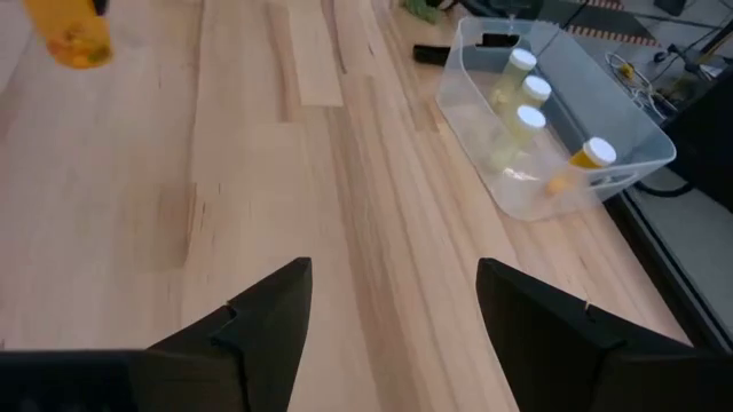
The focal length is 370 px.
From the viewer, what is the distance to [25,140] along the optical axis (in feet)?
0.876

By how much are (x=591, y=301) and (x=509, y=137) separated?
152 mm

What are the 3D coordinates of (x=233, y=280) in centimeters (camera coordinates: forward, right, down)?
(24.6, -8.7, 4.8)

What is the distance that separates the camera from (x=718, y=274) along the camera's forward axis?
5.025 feet

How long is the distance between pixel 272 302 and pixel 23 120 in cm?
32.3

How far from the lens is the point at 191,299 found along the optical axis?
0.765 ft

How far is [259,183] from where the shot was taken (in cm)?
29.4

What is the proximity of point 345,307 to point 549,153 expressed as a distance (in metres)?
0.289

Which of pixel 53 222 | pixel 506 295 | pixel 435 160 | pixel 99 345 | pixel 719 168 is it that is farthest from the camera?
pixel 719 168

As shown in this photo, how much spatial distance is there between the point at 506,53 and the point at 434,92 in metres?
0.105

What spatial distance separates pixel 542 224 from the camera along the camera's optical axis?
0.341 meters

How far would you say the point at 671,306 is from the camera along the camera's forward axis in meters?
0.314

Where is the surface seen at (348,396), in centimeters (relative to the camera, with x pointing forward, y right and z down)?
(22.3, -1.0, 11.3)

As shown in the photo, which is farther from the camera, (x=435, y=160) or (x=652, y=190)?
(x=652, y=190)

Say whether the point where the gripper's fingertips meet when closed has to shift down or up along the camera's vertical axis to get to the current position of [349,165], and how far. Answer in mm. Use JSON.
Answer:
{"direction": "up", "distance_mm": 57}

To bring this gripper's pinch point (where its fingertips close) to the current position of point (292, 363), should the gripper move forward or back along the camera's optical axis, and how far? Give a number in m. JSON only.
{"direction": "back", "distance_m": 0.023}

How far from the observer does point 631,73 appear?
2526mm

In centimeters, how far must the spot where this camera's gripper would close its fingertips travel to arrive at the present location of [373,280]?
16.4

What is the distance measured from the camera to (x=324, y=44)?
1.385 feet

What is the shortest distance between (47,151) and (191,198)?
0.108 m

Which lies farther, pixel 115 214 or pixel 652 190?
pixel 652 190

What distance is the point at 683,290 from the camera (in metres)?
0.305

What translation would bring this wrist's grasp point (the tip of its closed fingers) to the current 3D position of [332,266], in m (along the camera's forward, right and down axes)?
(0.160, -0.034, 0.023)

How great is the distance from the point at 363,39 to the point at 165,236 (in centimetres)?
32.4

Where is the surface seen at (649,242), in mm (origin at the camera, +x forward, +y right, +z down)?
(332, 258, 30)

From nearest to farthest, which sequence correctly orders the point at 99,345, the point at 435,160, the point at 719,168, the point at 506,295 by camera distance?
the point at 506,295, the point at 99,345, the point at 435,160, the point at 719,168
